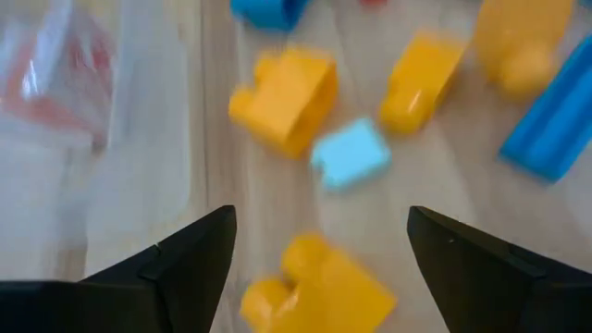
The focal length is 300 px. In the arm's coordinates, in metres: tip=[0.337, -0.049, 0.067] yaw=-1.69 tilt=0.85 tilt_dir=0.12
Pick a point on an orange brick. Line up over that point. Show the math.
Orange brick: at (314, 290)
Where the gripper would land: (346, 252)
Error right in the image ≈ -0.017 m
Error up in the image ≈ -0.019 m
Image right, in the arm's axes = (cos(yaw), sin(yaw)) = (cos(-1.69), sin(-1.69)) = (-0.119, -0.993)
Image up, in the arm's axes = (-sin(yaw), cos(yaw)) = (0.993, -0.119)
Move = error right · image right + error up · image up = -0.017 · (-0.119, -0.993) + (-0.019) · (0.993, -0.119) = (-0.017, 0.019) m
Target = tip + move = (0.337, -0.049) + (-0.017, 0.019) = (0.320, -0.030) m
Length of the move = √((-0.017)² + 0.019²) = 0.025 m
Lined up to begin with (within 0.02 m)? 0.025 ≥ 0.02, so no
